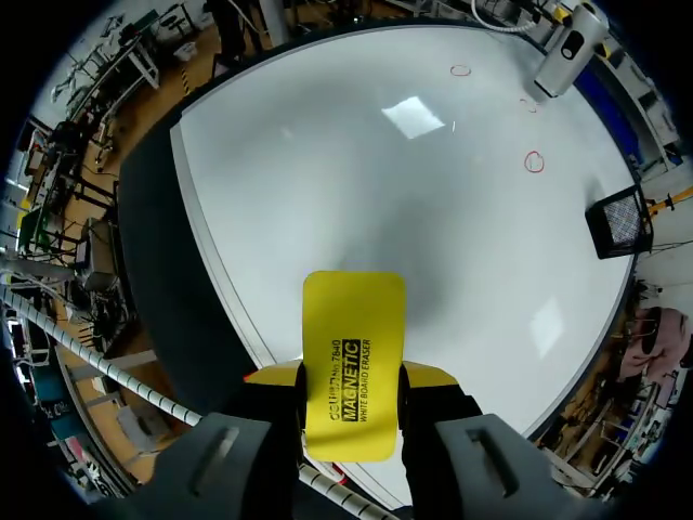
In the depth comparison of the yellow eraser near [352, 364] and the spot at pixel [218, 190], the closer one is the yellow eraser near [352, 364].
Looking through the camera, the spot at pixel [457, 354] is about 6 in away.
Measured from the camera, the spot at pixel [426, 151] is 7 in away.
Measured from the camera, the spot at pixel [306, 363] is 4 in away.
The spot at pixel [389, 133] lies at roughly 7 in from the camera.
